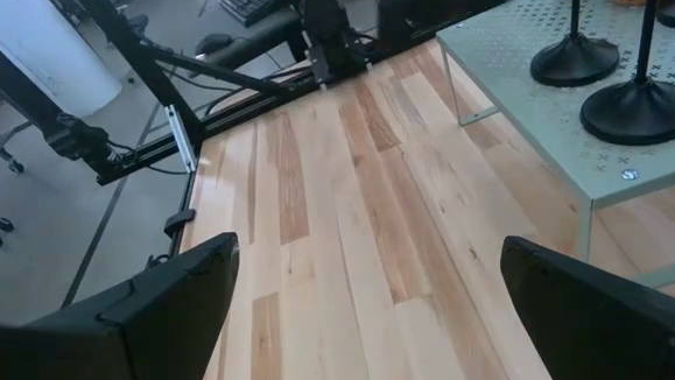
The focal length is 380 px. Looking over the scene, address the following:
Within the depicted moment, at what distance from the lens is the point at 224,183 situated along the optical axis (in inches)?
27.68

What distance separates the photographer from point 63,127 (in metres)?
0.786

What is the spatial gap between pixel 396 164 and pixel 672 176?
0.349 meters

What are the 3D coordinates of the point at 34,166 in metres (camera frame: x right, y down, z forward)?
(-2.971, -0.235, 3.656)

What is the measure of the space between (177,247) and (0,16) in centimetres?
389.4

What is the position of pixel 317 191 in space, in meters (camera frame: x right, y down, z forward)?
(-0.031, 0.003, 0.590)

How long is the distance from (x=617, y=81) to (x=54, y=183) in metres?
3.921

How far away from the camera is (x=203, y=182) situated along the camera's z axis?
0.734 metres

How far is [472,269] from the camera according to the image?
407mm

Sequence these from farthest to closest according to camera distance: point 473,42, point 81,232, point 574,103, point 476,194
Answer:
1. point 81,232
2. point 476,194
3. point 473,42
4. point 574,103

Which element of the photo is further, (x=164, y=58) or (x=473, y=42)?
(x=164, y=58)

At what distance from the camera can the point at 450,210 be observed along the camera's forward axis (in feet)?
1.545

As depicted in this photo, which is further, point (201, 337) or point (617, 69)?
point (617, 69)

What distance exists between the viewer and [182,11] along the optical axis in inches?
167.83

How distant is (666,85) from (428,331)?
11.08 inches

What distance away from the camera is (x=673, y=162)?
242 mm

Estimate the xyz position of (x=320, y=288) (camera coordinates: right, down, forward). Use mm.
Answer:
(-22, 120, 464)

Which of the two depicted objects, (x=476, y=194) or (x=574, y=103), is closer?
(x=574, y=103)

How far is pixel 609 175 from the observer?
25.2 centimetres

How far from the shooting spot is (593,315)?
7.4 centimetres

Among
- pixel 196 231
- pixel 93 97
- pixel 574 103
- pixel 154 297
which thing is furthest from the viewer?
pixel 93 97

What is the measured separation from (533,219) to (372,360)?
0.232 m

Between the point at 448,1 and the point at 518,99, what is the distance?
10.5cm
